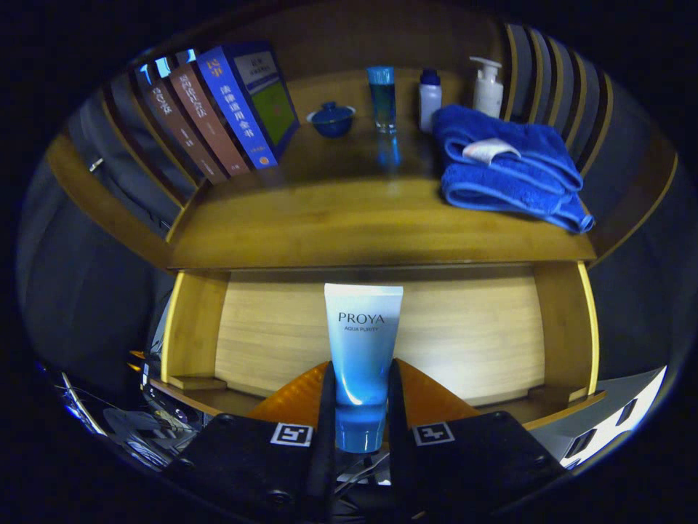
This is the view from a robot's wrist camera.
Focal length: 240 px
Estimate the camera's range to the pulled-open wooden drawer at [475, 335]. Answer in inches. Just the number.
10.2
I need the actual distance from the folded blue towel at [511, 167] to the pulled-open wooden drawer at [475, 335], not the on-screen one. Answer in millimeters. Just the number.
231
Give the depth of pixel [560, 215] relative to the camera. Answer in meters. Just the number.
0.192
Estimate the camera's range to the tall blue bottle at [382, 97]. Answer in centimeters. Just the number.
26.8
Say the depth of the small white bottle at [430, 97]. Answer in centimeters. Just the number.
24.6
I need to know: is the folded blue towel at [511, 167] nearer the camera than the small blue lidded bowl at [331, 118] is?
yes
